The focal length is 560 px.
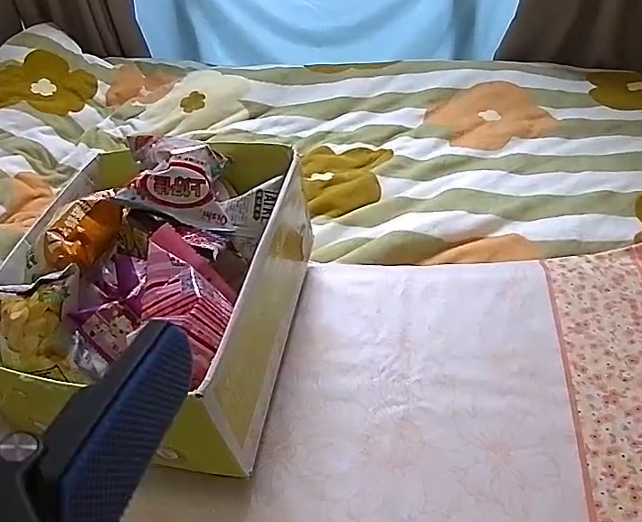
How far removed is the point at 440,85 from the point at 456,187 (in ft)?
1.31

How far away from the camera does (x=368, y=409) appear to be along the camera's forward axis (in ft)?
1.55

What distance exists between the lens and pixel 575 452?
1.333 feet

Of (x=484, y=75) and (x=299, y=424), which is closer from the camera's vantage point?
(x=299, y=424)

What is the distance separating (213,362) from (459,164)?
0.82 metres

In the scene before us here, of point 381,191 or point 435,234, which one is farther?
point 381,191

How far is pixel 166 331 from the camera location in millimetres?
117

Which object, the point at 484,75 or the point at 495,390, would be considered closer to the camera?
the point at 495,390

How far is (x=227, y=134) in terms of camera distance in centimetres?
123.7

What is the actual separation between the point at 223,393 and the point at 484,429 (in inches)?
8.56

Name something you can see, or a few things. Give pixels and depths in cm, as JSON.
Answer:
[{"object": "red-and-white bag", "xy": [175, 187], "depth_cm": 49.1}, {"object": "flowered striped duvet", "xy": [511, 149], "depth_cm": 107.3}, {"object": "table cloth", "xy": [420, 457], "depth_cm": 43.2}, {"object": "yellow-green cardboard box", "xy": [238, 394], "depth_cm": 39.8}]

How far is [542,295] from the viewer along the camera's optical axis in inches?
21.31

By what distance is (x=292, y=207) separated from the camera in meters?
0.52

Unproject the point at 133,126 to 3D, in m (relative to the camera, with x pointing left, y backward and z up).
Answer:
(0.472, -1.293, 0.312)

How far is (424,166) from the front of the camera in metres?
1.06

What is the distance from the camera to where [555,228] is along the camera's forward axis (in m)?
0.88

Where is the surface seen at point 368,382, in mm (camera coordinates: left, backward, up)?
(-40, -495, -110)

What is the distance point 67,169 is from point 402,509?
108.9 cm
